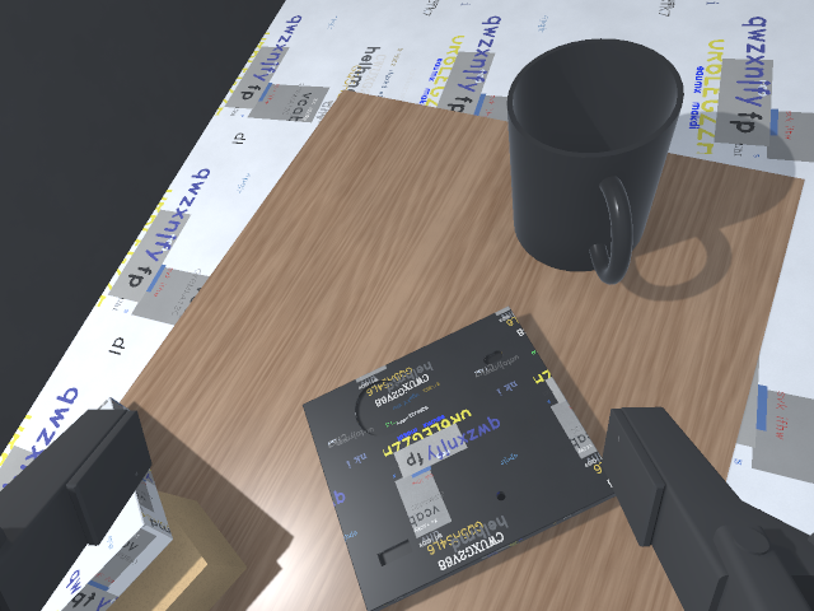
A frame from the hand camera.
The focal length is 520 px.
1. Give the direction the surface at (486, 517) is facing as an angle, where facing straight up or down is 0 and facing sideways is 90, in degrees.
0
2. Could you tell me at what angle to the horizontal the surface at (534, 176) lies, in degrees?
90
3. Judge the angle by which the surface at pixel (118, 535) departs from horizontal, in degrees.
26
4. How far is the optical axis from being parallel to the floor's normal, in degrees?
31
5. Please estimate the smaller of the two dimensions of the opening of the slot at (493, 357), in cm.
0.6
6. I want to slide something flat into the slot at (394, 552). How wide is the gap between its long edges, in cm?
0.7
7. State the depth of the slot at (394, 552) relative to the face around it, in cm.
0.4
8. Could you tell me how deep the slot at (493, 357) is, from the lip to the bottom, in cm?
0.4
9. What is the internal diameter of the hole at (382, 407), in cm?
3.4
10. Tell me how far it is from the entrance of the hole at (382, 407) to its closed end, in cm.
0.3
